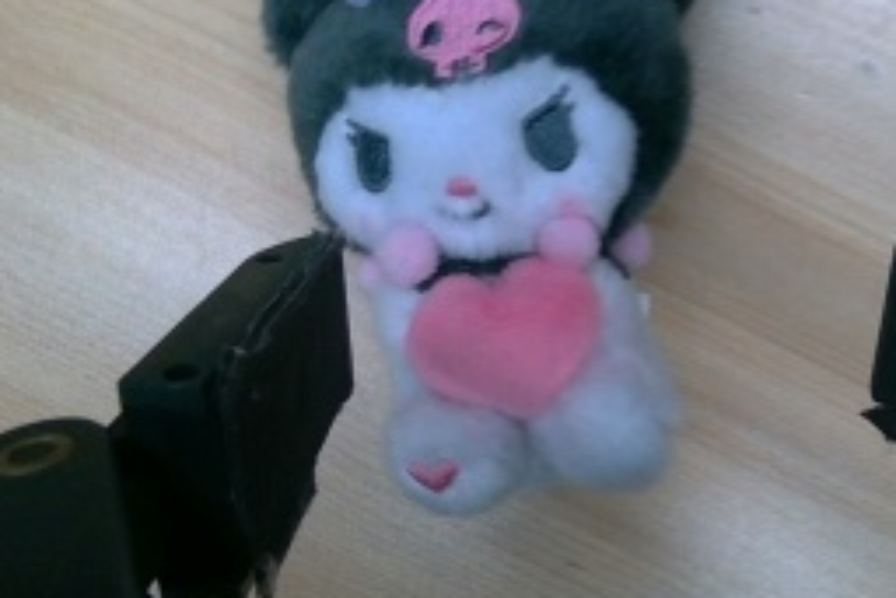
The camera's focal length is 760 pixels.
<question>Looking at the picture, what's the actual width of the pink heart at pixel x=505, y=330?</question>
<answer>2.9 cm</answer>
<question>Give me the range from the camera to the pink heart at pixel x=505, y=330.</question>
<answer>11.9 cm</answer>
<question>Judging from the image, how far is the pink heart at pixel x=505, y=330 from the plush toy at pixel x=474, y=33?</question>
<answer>4.8 cm</answer>
